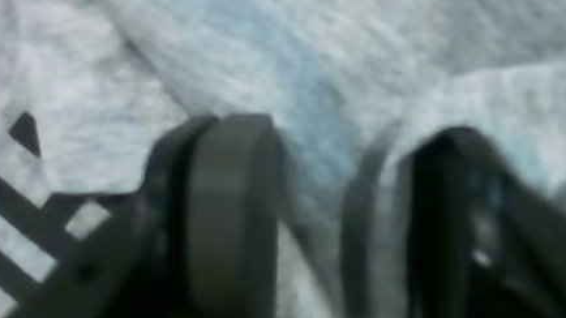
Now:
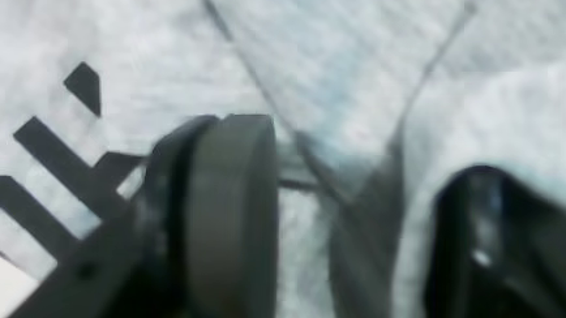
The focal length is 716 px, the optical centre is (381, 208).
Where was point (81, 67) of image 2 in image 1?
[24, 116]
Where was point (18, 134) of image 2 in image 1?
out of view
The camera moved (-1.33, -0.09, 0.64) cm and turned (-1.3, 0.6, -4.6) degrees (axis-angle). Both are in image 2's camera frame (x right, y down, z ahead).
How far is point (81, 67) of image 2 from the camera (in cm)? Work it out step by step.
Match in image 1: (24, 116)
Lens distortion: small
Corrected for the turn = (24, 116) rotated by (1.3, -0.6, 4.6) degrees = (23, 70)
Disparity in x = 23 − 81 = -58 px
Pixels from centre = 23 − 381 = -358 px
Depth = (focal length × move right − pixels from centre × move ahead) / disparity = (716 × (-1.33) − (-358) × 0.64) / (-58) = (-952.28 − (-229.12)) / (-58) = -723.16 / (-58) = 12.5 cm
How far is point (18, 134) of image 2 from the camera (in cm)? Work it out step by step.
Match in image 1: out of view, so can't triangulate
Estimated depth ≈ 12.3 cm
